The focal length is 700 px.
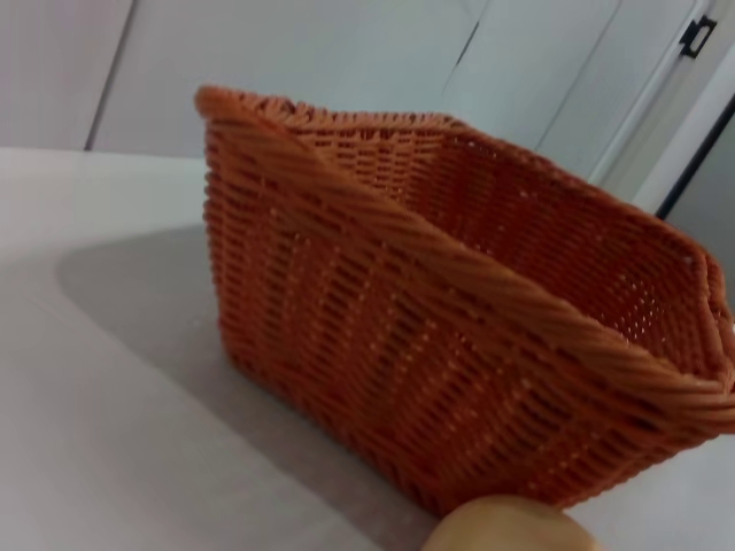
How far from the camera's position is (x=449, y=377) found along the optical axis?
0.761 feet

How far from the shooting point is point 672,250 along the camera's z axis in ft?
1.394

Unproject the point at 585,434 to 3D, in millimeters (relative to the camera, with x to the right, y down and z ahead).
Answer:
(68, 47, 212)

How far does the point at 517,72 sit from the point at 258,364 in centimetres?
63.6

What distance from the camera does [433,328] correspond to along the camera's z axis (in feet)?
0.750

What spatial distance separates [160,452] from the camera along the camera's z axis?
239 millimetres

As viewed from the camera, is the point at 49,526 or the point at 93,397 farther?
the point at 93,397

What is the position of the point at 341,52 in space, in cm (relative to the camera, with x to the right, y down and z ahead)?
(-1.4, -17.6, 54.5)

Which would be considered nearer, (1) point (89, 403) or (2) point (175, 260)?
(1) point (89, 403)

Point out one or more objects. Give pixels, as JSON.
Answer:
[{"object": "pastry", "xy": [511, 524]}]

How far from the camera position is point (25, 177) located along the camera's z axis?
36.6cm

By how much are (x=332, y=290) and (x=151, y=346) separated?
0.299 feet

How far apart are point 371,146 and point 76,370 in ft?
0.671

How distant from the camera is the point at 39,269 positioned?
303 millimetres

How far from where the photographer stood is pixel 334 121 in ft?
1.167

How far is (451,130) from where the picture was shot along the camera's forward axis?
0.463 metres

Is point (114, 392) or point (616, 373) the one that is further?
point (114, 392)

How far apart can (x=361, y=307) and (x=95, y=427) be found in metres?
0.098
